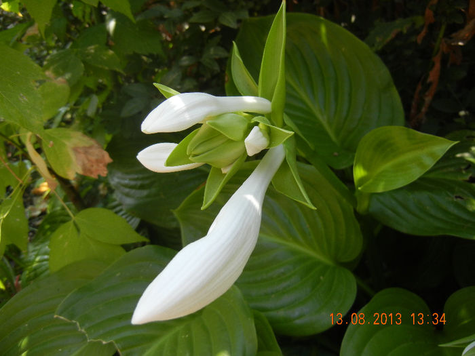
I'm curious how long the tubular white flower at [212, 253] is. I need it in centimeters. 10.6 cm.
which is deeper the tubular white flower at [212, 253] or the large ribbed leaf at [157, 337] The large ribbed leaf.
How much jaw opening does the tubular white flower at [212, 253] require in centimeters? 2.6 cm.
